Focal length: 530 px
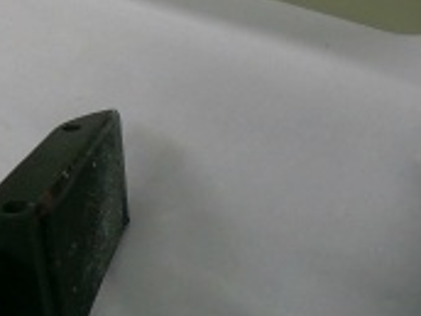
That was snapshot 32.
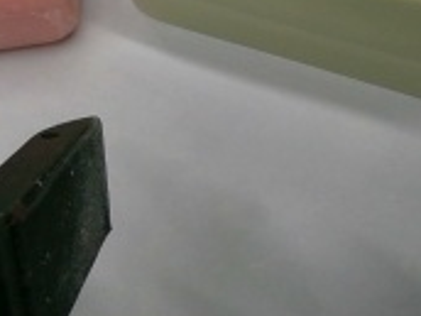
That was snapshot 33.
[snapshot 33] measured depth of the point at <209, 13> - 15 cm.
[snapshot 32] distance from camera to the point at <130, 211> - 11 cm.
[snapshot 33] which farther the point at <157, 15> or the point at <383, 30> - The point at <157, 15>.
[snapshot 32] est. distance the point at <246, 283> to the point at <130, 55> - 6 cm.
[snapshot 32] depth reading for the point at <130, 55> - 12 cm.
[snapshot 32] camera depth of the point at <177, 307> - 10 cm.
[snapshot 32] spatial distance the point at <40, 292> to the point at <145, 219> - 4 cm.
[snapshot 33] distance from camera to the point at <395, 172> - 13 cm.
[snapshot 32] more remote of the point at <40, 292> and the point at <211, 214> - The point at <211, 214>.
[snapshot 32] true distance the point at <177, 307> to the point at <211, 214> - 2 cm.
